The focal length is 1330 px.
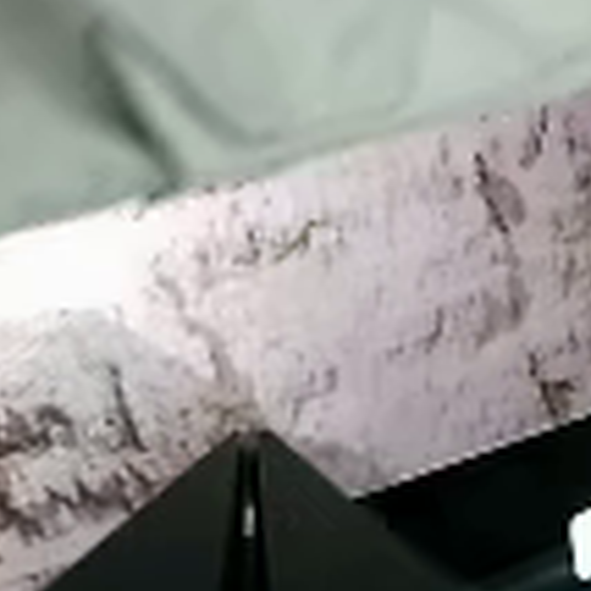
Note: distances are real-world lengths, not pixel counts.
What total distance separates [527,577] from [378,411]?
0.301ft

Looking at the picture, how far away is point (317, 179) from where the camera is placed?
34.4cm

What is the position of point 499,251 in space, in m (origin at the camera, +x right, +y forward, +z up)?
(0.059, 0.386, 0.013)

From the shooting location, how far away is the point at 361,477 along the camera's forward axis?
1.217 feet

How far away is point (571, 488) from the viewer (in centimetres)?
42.7

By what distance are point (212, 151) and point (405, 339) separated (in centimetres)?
8.2

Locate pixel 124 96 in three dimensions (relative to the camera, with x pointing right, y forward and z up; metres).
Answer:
(-0.040, 0.309, 0.047)

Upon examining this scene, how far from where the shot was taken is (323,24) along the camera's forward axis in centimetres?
33.8

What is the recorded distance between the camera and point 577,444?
1.398ft

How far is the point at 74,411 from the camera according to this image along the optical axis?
313mm

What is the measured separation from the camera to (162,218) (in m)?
0.320

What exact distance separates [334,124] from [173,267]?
5.9cm

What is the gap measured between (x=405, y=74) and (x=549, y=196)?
0.067 meters

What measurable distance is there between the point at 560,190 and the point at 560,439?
0.080 meters

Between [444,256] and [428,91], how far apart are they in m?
0.046

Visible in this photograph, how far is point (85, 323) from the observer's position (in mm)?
312

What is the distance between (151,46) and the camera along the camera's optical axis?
31.0cm

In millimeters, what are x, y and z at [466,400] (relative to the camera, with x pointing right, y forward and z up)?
(50, 391, -31)
